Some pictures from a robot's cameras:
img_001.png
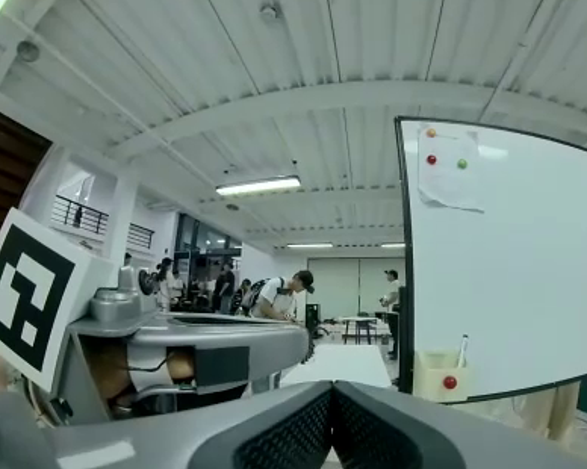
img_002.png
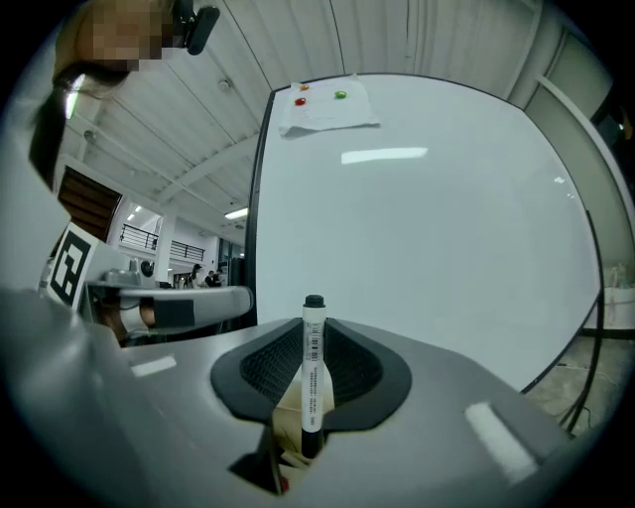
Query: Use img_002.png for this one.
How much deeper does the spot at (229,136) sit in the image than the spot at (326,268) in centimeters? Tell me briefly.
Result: Close to 117.4 cm.
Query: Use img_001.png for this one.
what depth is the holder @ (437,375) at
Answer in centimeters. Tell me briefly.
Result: About 35.6 cm from the camera.
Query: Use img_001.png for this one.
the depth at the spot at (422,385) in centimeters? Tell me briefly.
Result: Approximately 37.0 cm.
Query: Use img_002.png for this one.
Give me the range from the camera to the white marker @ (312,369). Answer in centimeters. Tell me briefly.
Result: Around 9.6 cm.
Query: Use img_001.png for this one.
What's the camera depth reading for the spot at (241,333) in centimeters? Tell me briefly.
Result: It's roughly 11.8 cm from the lens.
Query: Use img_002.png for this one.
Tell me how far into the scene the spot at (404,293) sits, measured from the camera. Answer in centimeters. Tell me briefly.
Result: Maybe 15.7 cm.
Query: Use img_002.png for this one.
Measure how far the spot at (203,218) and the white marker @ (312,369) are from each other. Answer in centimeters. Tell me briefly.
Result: Around 383.3 cm, point to point.
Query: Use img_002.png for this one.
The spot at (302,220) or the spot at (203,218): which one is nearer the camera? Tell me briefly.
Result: The spot at (302,220) sits closer.
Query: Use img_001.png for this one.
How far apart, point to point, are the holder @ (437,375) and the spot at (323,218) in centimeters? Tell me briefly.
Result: ~337.4 cm
